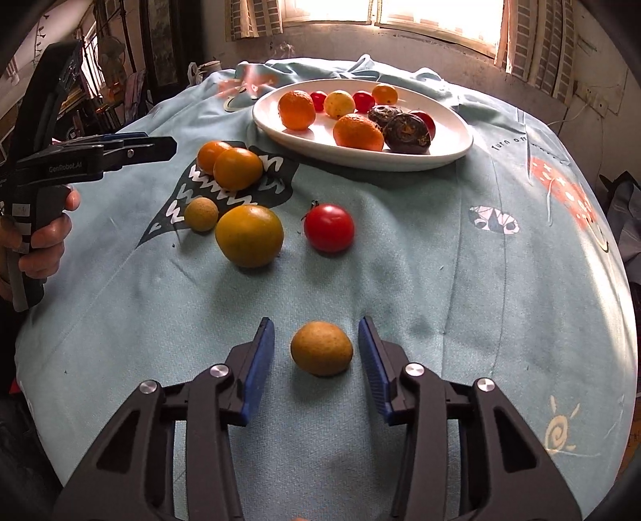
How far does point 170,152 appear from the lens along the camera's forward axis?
14.3cm

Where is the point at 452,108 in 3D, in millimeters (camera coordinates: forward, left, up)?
(284, -208, 236)

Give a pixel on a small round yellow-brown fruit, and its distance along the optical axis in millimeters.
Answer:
(321,347), 102 millimeters

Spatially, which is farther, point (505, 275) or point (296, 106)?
point (296, 106)

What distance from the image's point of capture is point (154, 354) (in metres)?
0.115

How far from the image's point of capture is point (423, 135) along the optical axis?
7.51 inches

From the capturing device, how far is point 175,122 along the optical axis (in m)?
0.292

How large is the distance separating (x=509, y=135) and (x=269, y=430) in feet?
1.495

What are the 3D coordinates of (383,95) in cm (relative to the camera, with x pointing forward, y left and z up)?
(27.6, -9.1, 23.0)

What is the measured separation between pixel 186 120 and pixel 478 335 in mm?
433

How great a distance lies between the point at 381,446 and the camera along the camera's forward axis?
81mm

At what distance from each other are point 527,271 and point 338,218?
5.67 inches

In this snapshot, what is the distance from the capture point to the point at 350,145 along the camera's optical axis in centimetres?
17.4

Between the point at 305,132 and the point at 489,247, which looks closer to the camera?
the point at 489,247

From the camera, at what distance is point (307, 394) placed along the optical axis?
104 millimetres

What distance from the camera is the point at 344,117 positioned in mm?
176

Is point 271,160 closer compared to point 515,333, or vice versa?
point 515,333

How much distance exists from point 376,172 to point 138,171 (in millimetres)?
288

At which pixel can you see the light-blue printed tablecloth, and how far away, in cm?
[461,281], 13.5 cm
